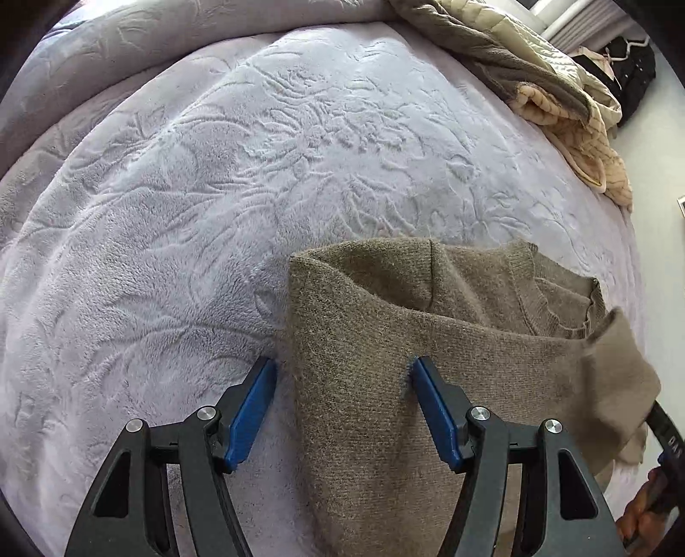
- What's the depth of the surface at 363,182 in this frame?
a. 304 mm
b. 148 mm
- b
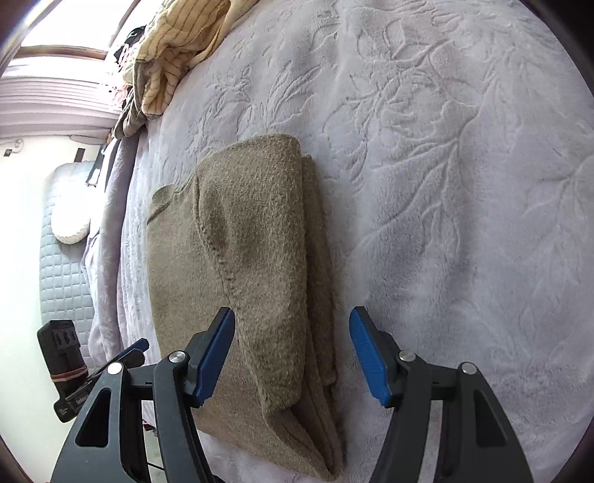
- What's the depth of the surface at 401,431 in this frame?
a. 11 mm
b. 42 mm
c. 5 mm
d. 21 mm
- b
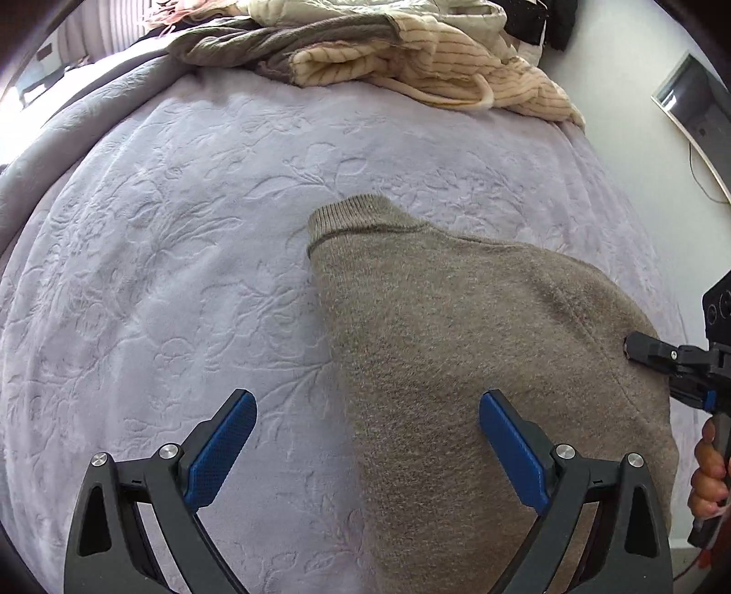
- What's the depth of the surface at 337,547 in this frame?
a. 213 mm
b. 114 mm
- b
